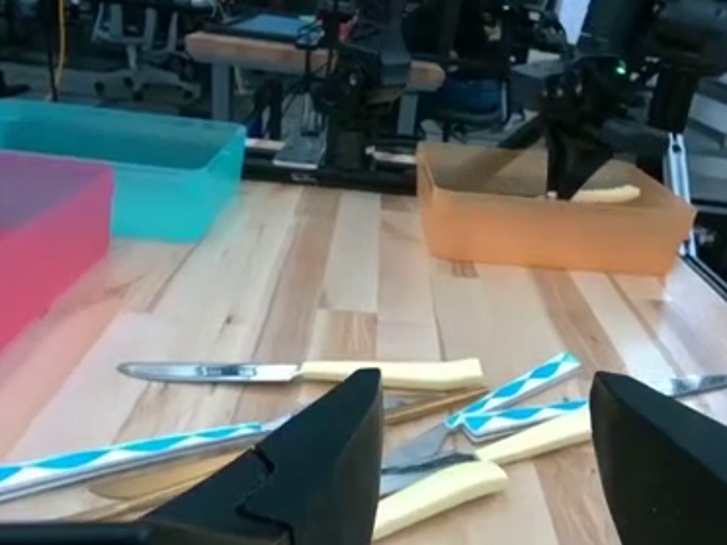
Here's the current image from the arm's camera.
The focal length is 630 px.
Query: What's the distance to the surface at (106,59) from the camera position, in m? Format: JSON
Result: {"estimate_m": 4.123}
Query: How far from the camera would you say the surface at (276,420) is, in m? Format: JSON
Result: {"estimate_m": 0.346}
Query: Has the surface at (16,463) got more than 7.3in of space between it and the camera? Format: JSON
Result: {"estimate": true}
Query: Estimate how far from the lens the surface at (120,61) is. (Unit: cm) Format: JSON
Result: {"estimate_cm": 413.1}
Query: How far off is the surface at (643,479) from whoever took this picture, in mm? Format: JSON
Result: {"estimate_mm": 81}
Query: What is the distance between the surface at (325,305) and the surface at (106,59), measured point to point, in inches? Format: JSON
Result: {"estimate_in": 165.0}
